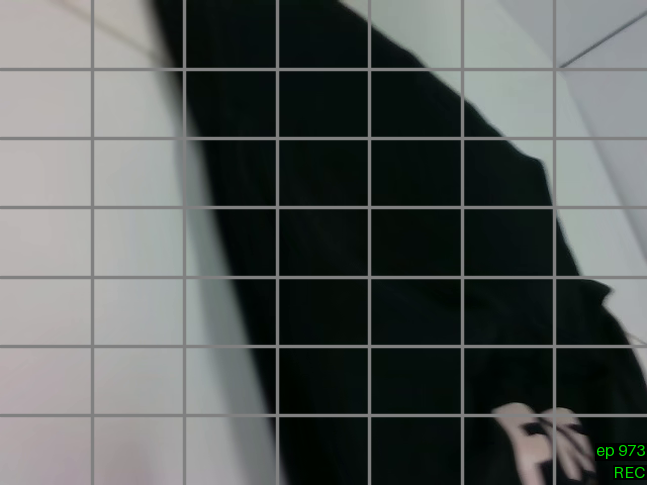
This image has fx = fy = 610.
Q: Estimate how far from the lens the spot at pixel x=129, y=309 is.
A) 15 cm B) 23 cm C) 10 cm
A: B
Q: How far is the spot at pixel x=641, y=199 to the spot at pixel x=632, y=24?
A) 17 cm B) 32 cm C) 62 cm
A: B
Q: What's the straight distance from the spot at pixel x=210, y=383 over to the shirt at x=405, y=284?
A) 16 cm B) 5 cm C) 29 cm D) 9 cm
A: A
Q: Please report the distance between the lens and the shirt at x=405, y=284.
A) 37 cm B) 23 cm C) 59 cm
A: A
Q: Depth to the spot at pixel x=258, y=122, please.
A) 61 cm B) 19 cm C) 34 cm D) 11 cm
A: C
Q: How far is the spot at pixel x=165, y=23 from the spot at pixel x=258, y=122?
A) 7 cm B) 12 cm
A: A
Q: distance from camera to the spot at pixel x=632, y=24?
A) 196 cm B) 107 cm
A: B
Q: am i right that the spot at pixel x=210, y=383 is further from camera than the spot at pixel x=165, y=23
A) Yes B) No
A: B
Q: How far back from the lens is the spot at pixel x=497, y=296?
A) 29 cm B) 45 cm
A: B
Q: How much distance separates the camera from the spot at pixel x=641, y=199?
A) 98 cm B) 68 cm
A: A
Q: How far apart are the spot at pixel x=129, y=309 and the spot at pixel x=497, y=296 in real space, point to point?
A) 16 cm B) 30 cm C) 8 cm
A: B
